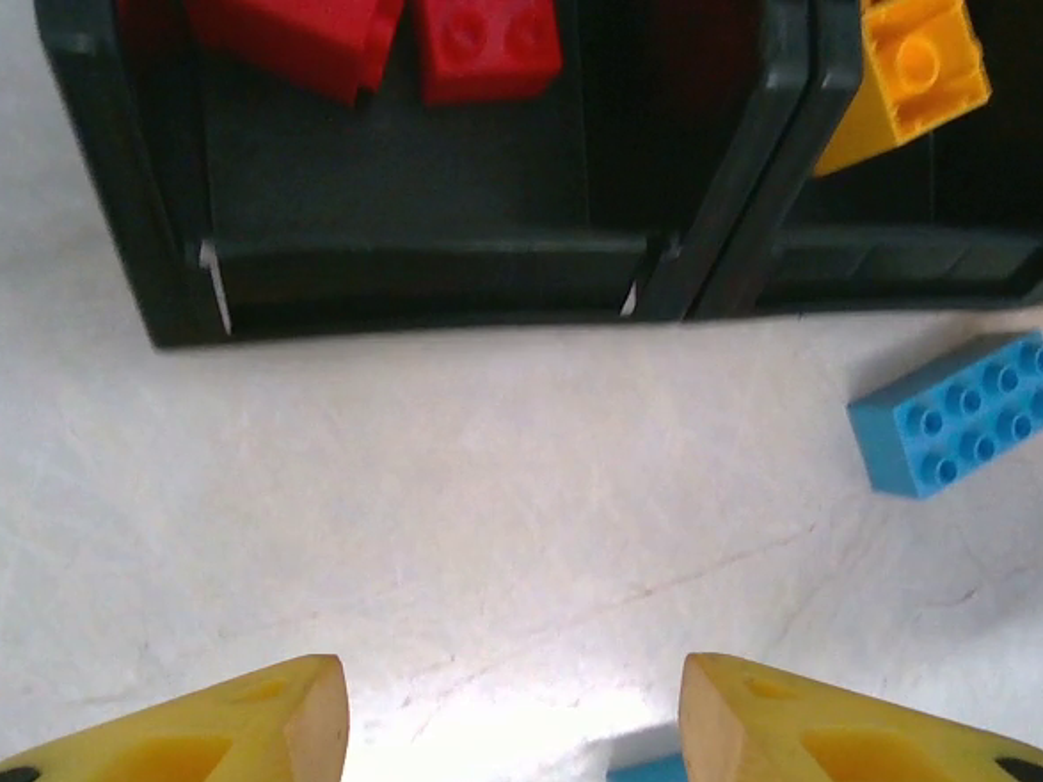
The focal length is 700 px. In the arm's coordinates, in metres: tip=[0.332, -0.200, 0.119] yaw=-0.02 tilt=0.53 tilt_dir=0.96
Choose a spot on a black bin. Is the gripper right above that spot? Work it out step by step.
Black bin: pixel (393, 285)
Where the gripper would land: (396, 554)
Offset right in the picture ≈ -0.005 m
Offset up in the picture ≈ 0.064 m
Picture right, in the arm's axes = (cos(yaw), sin(yaw)) = (cos(-0.02), sin(-0.02)) = (1.000, -0.020)
Picture up, in the arm's axes = (-sin(yaw), cos(yaw)) = (0.020, 1.000)
Move = offset right × picture right + offset up × picture up = -0.005 × (1.000, -0.020) + 0.064 × (0.020, 1.000) = (-0.004, 0.064) m
New position = tip + move = (0.332, -0.200) + (-0.004, 0.064) = (0.328, -0.136) m
Distance to move = √((-0.004)² + 0.064²) = 0.064 m
Lined up (within 0.02 m)? 0.064 ≥ 0.02, so no
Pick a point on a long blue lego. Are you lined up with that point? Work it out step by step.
Long blue lego: pixel (962, 418)
Where the gripper would land: (396, 554)
Offset right in the picture ≈ 0.171 m
Offset up in the picture ≈ 0.034 m
Picture right, in the arm's axes = (cos(yaw), sin(yaw)) = (cos(-0.02), sin(-0.02)) = (1.000, -0.020)
Picture up, in the arm's axes = (-sin(yaw), cos(yaw)) = (0.020, 1.000)
Move = offset right × picture right + offset up × picture up = 0.171 × (1.000, -0.020) + 0.034 × (0.020, 1.000) = (0.172, 0.031) m
New position = tip + move = (0.332, -0.200) + (0.172, 0.031) = (0.504, -0.169) m
Distance to move = √(0.172² + 0.031²) = 0.175 m
Lined up (within 0.02 m)? 0.175 ≥ 0.02, so no
